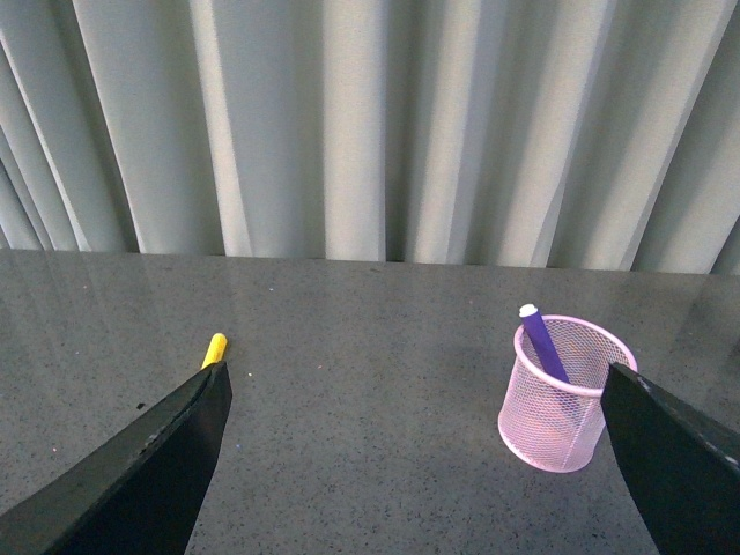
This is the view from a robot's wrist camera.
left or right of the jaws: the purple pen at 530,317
Right
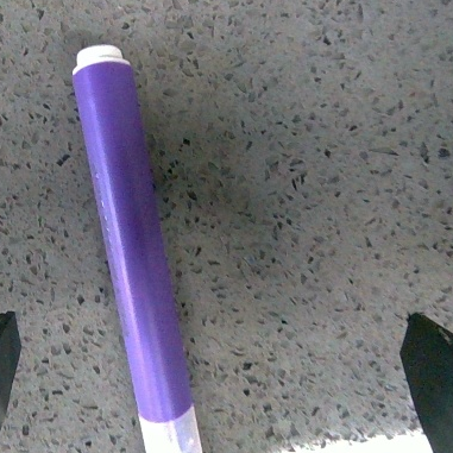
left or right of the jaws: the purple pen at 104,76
Left
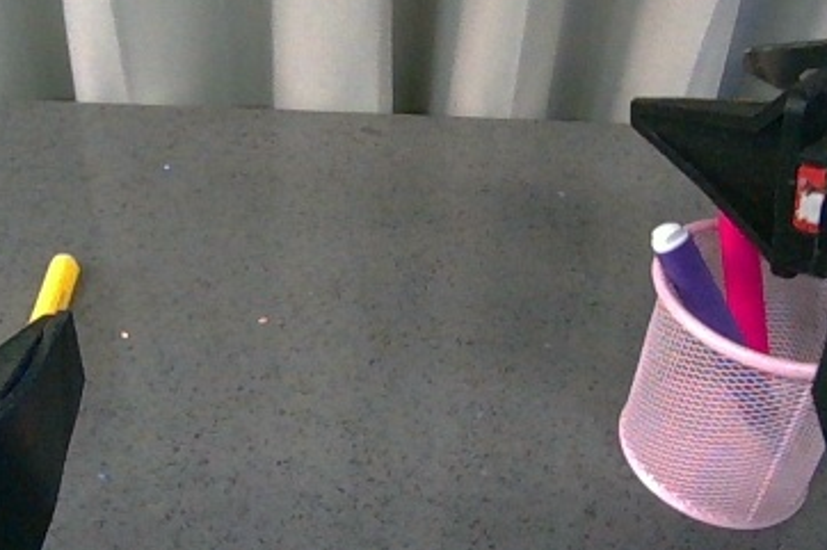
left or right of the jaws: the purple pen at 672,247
Right
